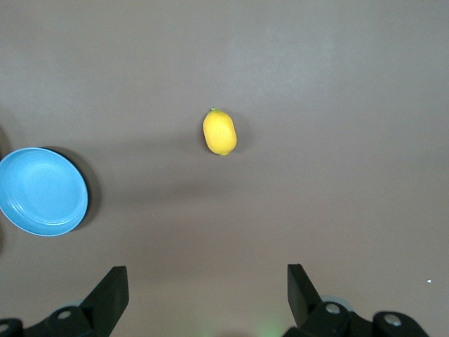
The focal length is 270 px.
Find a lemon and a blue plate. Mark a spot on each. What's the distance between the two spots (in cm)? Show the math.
Lemon: pixel (220, 136), depth ≈ 50.4 cm
Blue plate: pixel (43, 187), depth ≈ 58.1 cm
Offset in the image plane ≈ 39.8 cm
Depth offset = 58.1 − 50.4 = 7.7 cm
Total distance = √(offset in the image plane² + depth offset²) = √(39.8² + 7.7²) = 40.5 cm
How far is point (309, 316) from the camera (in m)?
0.104
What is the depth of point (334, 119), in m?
0.545
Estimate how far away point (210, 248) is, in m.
0.623
